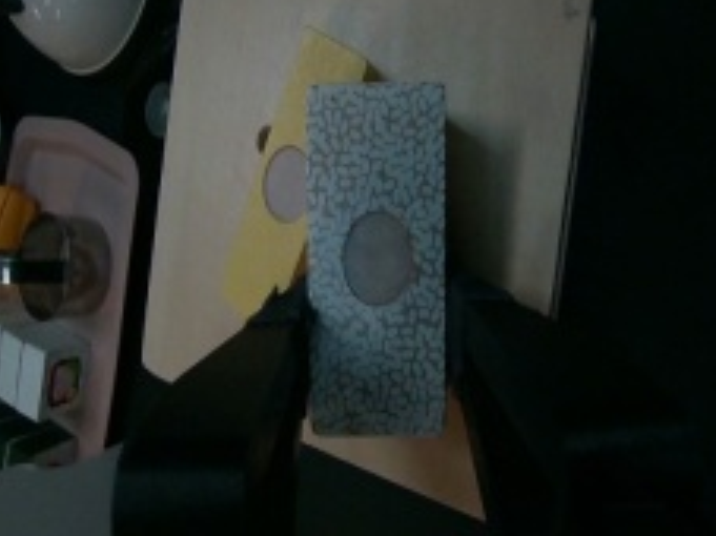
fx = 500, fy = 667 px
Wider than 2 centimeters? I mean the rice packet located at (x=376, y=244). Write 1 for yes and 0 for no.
1
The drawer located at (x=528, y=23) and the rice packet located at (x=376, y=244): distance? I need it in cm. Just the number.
6.9
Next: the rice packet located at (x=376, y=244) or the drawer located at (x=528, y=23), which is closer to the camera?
rice packet
